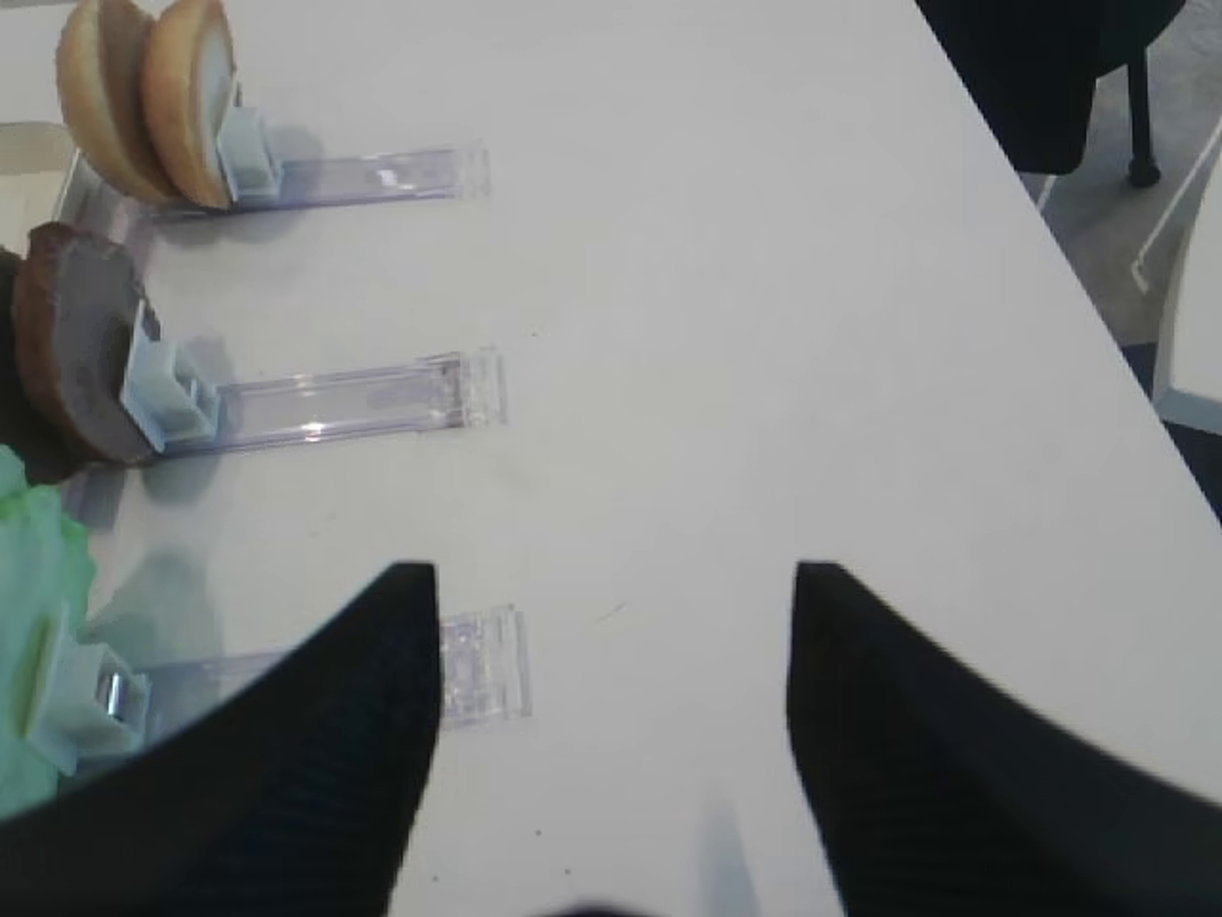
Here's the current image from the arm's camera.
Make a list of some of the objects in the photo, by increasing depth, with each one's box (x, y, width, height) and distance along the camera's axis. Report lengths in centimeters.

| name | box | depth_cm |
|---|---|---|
| toy burger bun | [11, 224, 144, 240] | 32.9 |
| clear plastic rail | [139, 606, 394, 141] | 33.6 |
| toy burger bun | [55, 0, 124, 203] | 39.4 |
| clear plastic rail | [164, 348, 340, 109] | 40.7 |
| toy burger bun | [141, 0, 94, 208] | 40.8 |
| white table | [94, 0, 1128, 917] | 44.6 |
| beige tray | [0, 122, 74, 132] | 48.7 |
| clear plastic rail | [149, 143, 342, 77] | 49.5 |

